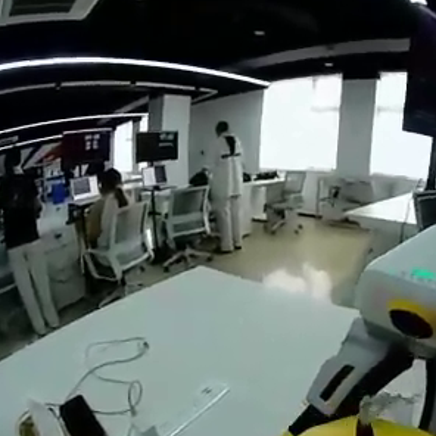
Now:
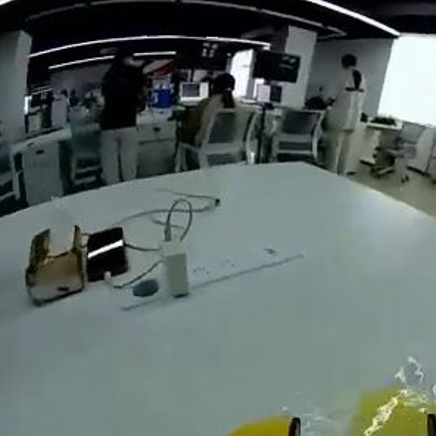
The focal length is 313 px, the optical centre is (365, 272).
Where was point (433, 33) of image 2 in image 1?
[301, 75]
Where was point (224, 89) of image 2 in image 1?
[114, 186]
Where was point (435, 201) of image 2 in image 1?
[333, 247]
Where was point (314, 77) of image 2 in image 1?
[193, 142]
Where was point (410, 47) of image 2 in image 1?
[280, 94]
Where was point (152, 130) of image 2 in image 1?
[54, 237]
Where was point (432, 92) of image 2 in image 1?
[308, 135]
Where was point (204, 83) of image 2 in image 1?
[92, 176]
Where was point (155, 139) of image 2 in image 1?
[59, 245]
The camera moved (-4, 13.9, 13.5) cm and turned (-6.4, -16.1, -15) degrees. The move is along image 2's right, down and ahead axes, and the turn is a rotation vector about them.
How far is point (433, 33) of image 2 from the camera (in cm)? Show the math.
In image 1: (301, 75)
Lens distortion: too large to triangulate
Depth by eye ≈ 419.4 cm
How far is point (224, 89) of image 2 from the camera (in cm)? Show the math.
In image 1: (114, 186)
Lens distortion: too large to triangulate
Depth by eye ≈ 201.0 cm
